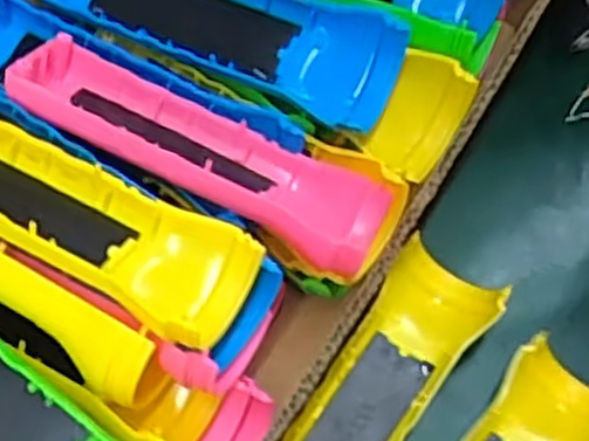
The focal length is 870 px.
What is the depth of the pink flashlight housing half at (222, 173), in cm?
34.9
